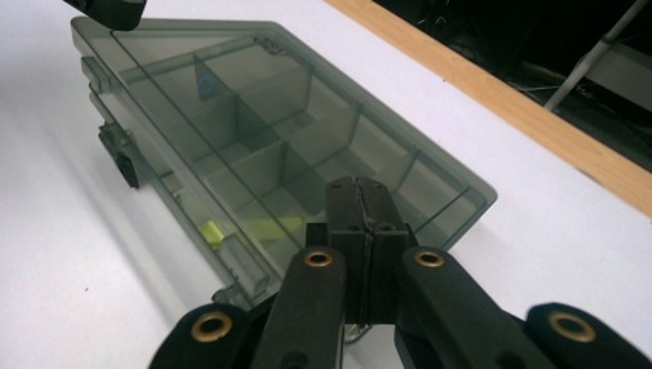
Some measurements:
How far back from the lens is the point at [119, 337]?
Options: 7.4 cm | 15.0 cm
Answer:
15.0 cm
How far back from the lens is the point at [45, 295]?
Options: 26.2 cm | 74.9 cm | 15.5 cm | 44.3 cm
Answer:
15.5 cm
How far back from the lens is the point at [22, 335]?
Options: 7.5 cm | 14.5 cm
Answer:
14.5 cm
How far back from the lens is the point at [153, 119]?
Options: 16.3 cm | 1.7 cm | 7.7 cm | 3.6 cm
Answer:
16.3 cm
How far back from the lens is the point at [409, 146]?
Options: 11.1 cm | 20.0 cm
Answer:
20.0 cm
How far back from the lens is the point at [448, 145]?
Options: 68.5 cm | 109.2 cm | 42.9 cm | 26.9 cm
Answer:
26.9 cm
